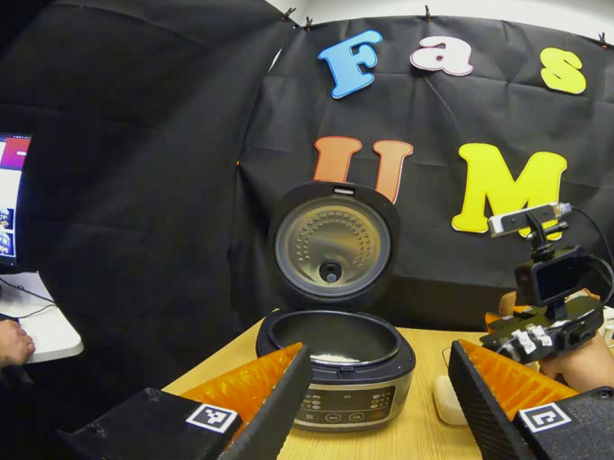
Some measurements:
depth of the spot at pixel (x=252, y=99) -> 94.6 cm
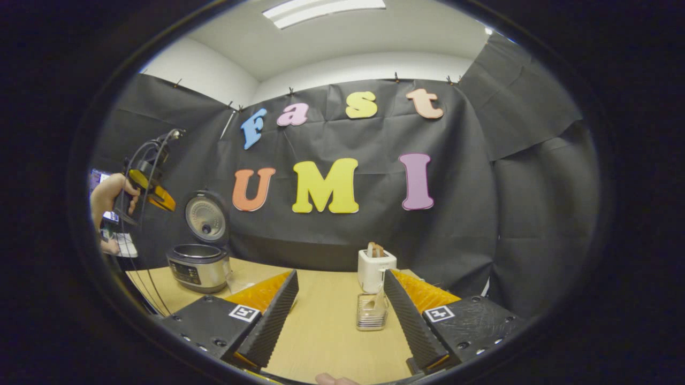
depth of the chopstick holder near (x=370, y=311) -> 36.4 cm
